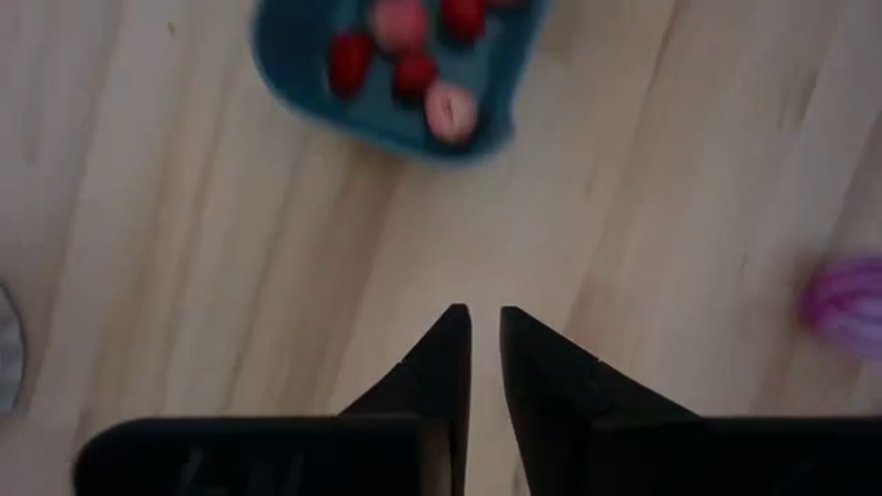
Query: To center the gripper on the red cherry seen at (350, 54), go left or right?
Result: Left.
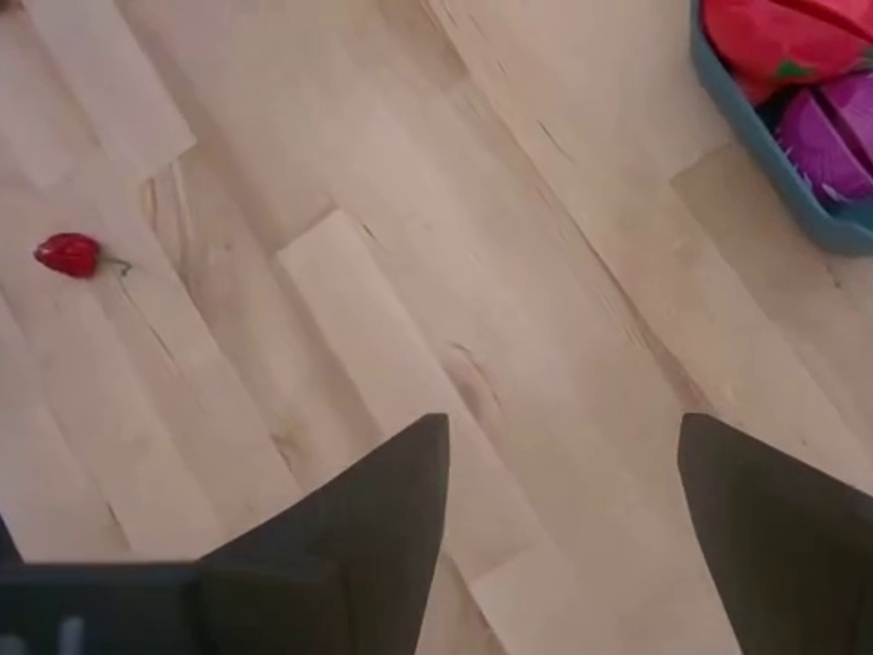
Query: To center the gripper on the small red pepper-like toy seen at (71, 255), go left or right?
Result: Left.
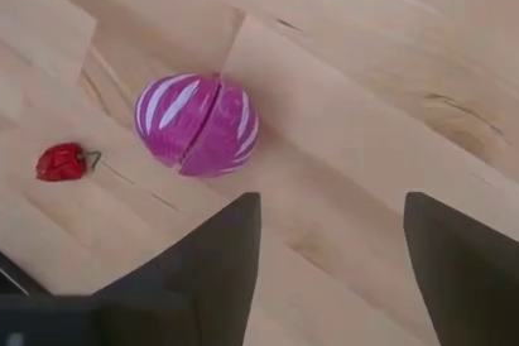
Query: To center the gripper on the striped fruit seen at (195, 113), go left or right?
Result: Left.
